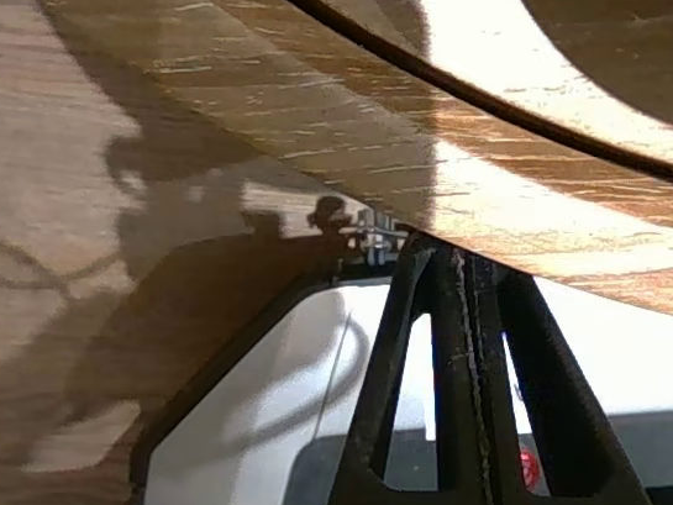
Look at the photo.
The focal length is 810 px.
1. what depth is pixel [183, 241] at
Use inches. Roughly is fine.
29 in
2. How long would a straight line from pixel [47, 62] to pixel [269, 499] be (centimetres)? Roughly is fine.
44 cm
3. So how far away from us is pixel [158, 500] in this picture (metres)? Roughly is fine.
0.51 m
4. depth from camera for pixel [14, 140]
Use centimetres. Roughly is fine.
73 cm
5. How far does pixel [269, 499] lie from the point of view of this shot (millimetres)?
489 mm
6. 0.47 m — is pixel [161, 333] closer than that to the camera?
No
